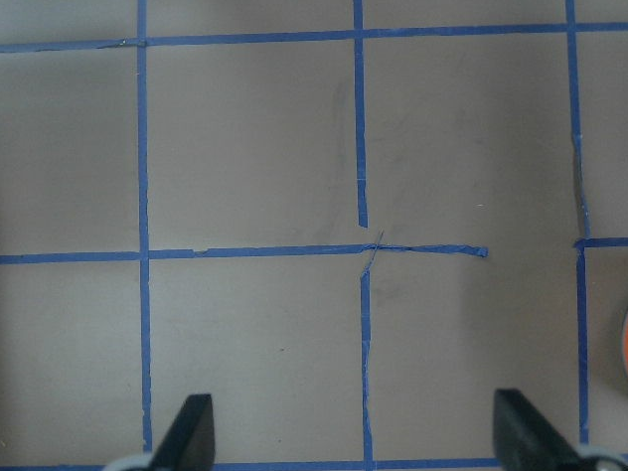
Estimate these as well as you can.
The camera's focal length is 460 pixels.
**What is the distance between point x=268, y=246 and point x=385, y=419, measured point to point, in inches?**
Approximately 9.0in

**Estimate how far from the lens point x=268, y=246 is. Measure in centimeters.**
Approximately 51.1cm

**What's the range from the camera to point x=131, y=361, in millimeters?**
Approximately 512mm

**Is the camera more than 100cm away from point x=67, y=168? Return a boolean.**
False

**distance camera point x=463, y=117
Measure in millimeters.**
Approximately 508mm

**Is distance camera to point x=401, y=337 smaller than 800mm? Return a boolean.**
True

